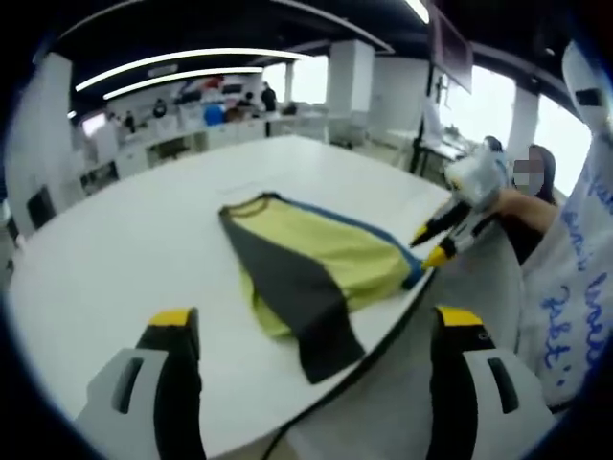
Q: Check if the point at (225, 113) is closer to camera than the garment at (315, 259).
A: no
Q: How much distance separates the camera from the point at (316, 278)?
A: 0.309 m
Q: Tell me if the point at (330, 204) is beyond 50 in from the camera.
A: no
